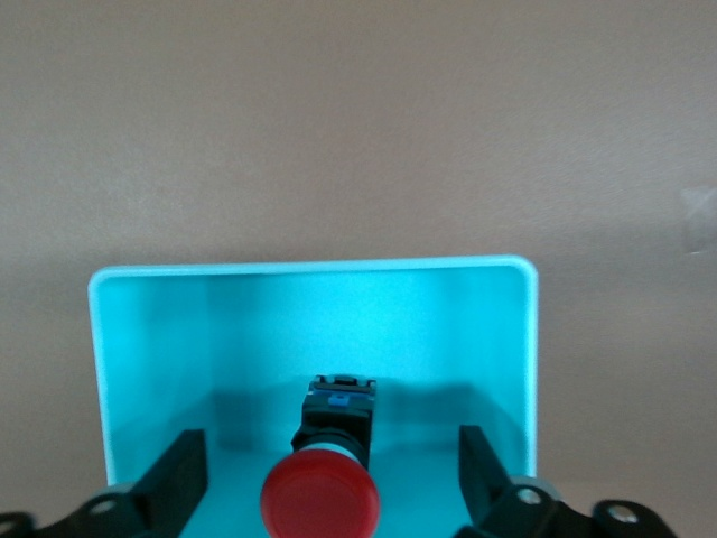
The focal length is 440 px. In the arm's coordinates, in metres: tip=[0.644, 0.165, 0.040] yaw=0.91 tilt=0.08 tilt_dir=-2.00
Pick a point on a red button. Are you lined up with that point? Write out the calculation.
Red button: at (319, 498)
Going straight down, the gripper lands at: (334, 438)
Error right in the image ≈ 0.000 m
Error up in the image ≈ -0.004 m
Image right, in the arm's axes = (cos(yaw), sin(yaw)) = (cos(0.91), sin(0.91)) = (0.614, 0.790)
Image up, in the arm's axes = (-sin(yaw), cos(yaw)) = (-0.790, 0.614)
Move = error right × image right + error up × image up = 0.000 × (0.614, 0.790) + (-0.004) × (-0.790, 0.614) = (0.003, -0.002) m
New position = tip + move = (0.644, 0.165) + (0.003, -0.002) = (0.647, 0.163) m
Length of the move = √(0.003² + (-0.002)²) = 0.004 m
Lined up (within 0.02 m)? 0.004 < 0.02, so yes
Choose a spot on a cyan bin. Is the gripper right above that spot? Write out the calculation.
Cyan bin: at (313, 272)
Going straight down, the gripper lands at: (334, 438)
Error right in the image ≈ -0.015 m
Error up in the image ≈ 0.058 m
Image right, in the arm's axes = (cos(yaw), sin(yaw)) = (cos(0.91), sin(0.91)) = (0.614, 0.790)
Image up, in the arm's axes = (-sin(yaw), cos(yaw)) = (-0.790, 0.614)
Move = error right × image right + error up × image up = -0.015 × (0.614, 0.790) + 0.058 × (-0.790, 0.614) = (-0.055, 0.024) m
New position = tip + move = (0.644, 0.165) + (-0.055, 0.024) = (0.589, 0.189) m
Length of the move = √((-0.055)² + 0.024²) = 0.060 m
Lined up (within 0.02 m)? 0.060 ≥ 0.02, so no
